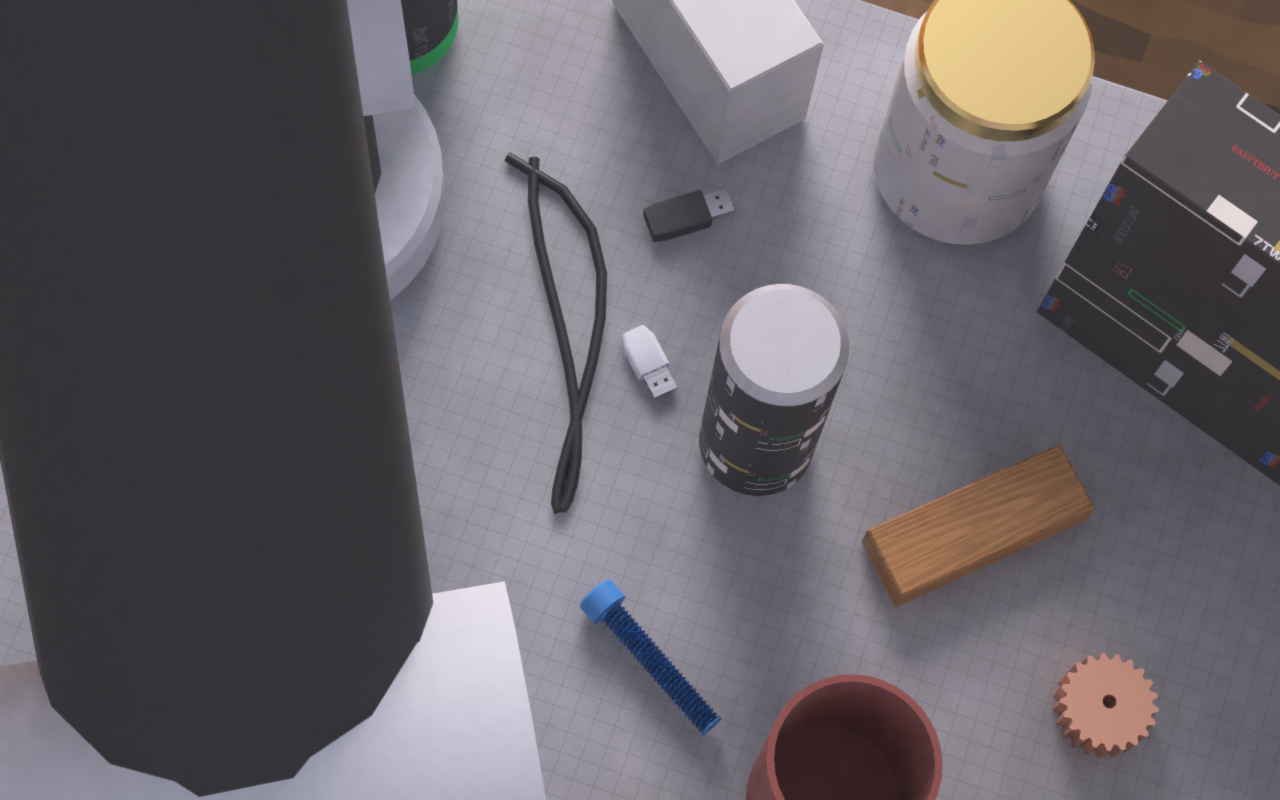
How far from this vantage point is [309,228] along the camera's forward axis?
41.4cm

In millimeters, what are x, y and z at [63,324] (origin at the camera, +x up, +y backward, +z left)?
(14, -406, 104)

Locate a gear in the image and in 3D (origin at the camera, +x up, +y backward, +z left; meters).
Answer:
(1118, 699), at (-0.131, -0.988, -0.210)

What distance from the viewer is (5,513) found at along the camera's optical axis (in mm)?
1014

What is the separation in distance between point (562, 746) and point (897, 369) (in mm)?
236

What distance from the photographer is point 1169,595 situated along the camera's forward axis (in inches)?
40.30

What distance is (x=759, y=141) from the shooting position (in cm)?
108.7

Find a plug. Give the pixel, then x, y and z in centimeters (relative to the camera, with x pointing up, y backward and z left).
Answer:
(648, 361), at (1.8, -104.2, -0.4)

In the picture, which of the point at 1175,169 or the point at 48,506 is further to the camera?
the point at 1175,169

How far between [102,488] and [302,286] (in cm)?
5.2

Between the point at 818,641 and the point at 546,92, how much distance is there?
0.30 meters

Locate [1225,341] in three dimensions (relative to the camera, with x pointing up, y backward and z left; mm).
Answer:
(25, -969, -252)

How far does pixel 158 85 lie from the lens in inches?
15.56

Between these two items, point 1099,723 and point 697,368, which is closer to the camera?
point 1099,723

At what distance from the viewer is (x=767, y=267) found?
3.507ft

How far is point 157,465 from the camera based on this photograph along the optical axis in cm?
40.8

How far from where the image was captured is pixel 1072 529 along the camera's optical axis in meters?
1.03

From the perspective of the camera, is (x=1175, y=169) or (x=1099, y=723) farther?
(x=1099, y=723)

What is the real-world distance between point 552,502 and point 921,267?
0.694 feet
